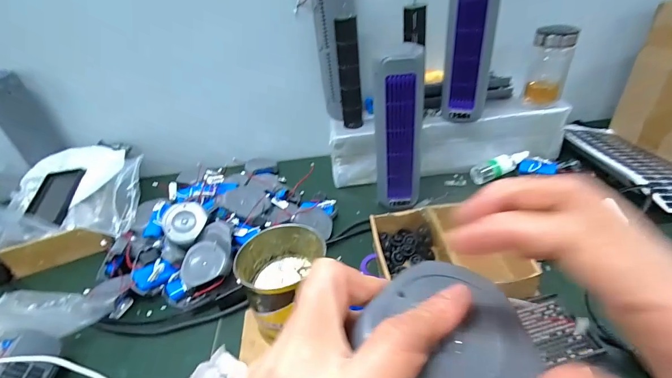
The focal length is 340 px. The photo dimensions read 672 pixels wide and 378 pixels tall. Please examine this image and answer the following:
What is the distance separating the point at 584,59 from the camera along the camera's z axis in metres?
1.242

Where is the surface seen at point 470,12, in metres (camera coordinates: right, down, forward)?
(0.232, -0.304, 0.586)

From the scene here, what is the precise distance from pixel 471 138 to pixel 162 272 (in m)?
0.649

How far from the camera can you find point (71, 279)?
65.2 centimetres

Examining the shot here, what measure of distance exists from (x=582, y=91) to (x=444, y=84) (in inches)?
36.08

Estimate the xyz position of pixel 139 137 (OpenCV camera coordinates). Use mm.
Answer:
(-669, -176, 1156)

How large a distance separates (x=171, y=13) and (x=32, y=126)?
611mm

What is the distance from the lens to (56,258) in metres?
0.636

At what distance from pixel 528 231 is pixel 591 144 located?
2.515ft

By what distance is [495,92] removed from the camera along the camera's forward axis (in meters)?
0.765

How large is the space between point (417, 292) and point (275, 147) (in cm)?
148.9

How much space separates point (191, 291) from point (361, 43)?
23.25 inches

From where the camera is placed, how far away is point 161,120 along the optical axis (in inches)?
47.98

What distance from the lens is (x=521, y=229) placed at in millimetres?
120

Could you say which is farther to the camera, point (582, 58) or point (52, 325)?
point (582, 58)

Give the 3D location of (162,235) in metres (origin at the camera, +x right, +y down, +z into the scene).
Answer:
(-0.301, 0.081, 0.587)

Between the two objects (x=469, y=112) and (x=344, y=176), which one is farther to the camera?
(x=344, y=176)

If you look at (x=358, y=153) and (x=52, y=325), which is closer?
(x=52, y=325)

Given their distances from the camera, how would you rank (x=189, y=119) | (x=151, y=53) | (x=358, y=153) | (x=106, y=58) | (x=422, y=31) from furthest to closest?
(x=189, y=119), (x=151, y=53), (x=106, y=58), (x=358, y=153), (x=422, y=31)

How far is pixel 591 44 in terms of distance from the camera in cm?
121.1

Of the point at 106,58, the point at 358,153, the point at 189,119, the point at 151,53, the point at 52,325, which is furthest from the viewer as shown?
the point at 189,119

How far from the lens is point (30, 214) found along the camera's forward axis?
66.0 centimetres

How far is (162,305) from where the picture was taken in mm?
546
